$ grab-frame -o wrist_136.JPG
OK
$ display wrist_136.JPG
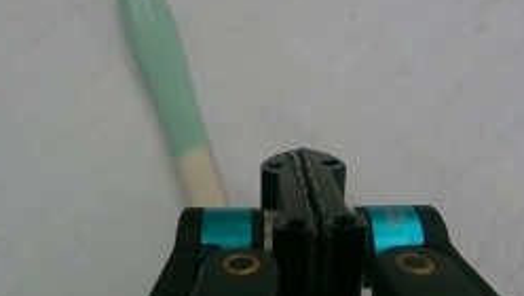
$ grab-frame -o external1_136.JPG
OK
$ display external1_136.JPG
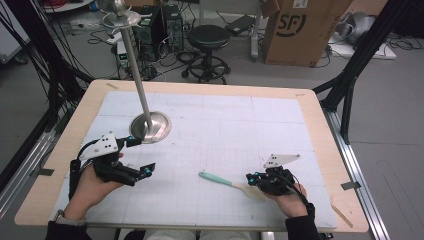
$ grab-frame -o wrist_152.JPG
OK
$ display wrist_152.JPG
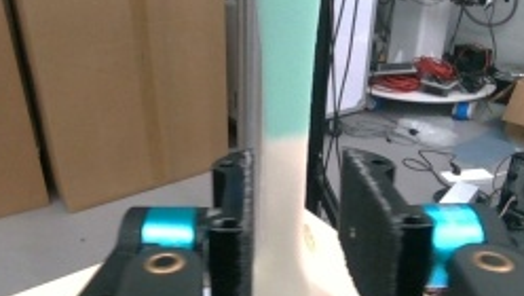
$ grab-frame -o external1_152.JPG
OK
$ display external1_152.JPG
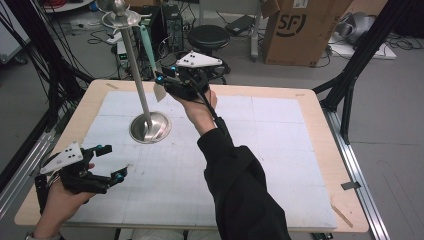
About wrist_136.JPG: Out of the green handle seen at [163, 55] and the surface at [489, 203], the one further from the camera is the green handle seen at [163, 55].
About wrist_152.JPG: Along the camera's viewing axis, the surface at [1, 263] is 144.9 centimetres out.
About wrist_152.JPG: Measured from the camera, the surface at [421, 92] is 274.5 centimetres away.
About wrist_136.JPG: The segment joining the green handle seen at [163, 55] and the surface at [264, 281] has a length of 13.0 centimetres.
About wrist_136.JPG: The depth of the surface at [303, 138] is 14.8 centimetres.
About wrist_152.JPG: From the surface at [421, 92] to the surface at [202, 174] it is 146.9 centimetres.
